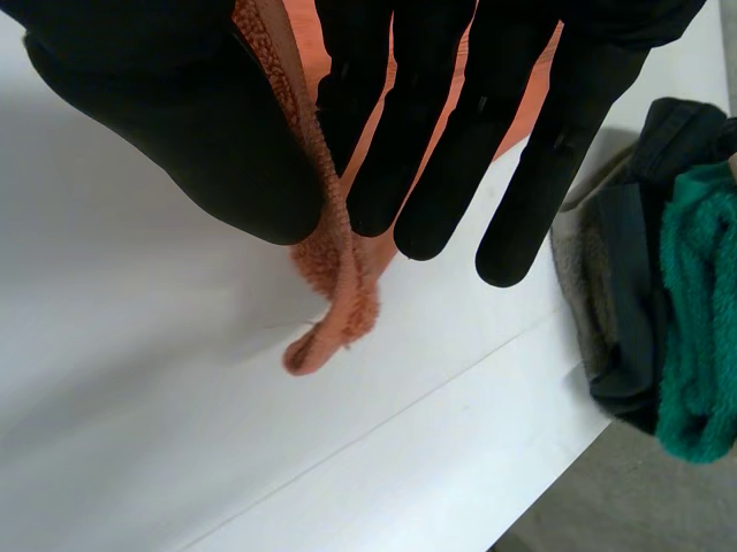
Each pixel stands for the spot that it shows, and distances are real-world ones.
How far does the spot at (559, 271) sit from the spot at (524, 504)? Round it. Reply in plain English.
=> The spot at (524, 504) and the spot at (559, 271) are 17 cm apart.
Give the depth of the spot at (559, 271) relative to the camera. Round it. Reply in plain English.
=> The distance between the lens and the spot at (559, 271) is 34 cm.
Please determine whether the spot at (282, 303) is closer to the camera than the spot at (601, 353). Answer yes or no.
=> yes
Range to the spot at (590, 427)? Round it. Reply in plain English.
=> The camera sees the spot at (590, 427) at a depth of 38 cm.
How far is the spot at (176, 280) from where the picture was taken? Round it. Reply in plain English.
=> The camera sees the spot at (176, 280) at a depth of 19 cm.
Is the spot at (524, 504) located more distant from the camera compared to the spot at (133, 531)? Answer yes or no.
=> yes
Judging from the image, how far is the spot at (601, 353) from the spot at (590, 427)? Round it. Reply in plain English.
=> The vector from the spot at (601, 353) to the spot at (590, 427) has a length of 7 cm.
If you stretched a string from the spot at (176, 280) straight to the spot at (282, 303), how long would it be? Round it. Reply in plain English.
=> The spot at (176, 280) and the spot at (282, 303) are 5 cm apart.
